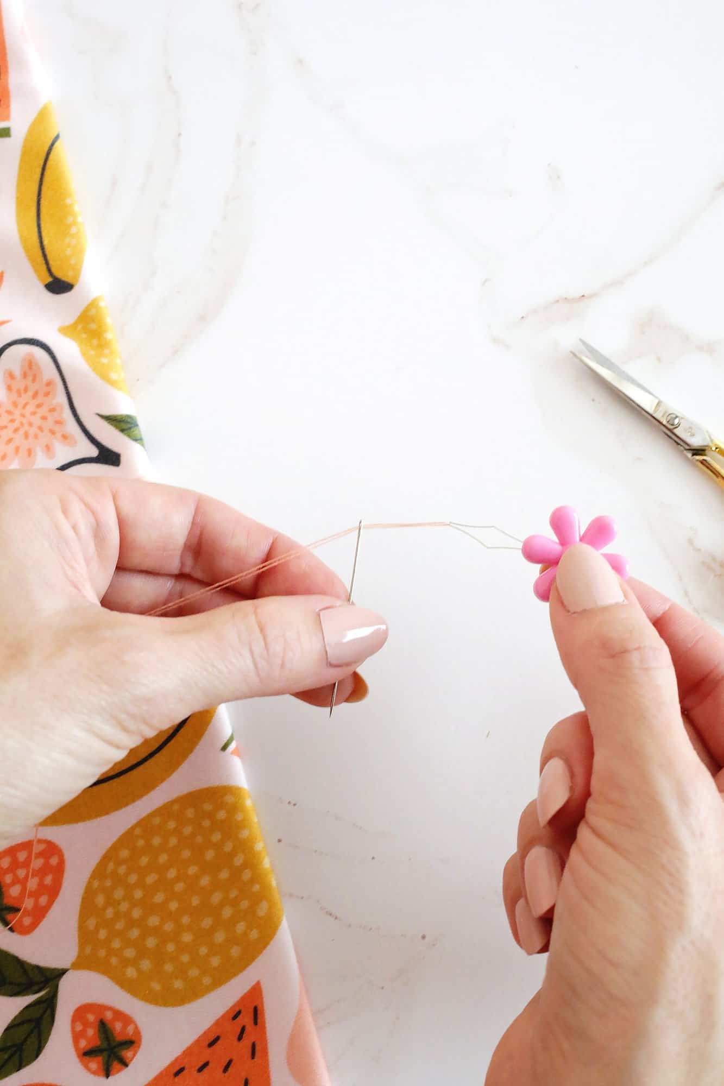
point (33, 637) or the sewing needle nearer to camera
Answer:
point (33, 637)
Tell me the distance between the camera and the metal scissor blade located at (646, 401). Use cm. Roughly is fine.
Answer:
21
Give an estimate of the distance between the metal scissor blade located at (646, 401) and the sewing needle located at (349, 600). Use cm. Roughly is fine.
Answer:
8
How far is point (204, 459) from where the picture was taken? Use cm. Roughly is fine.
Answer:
21
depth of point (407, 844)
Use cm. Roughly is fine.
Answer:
20
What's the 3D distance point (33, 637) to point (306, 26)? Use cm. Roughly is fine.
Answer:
16
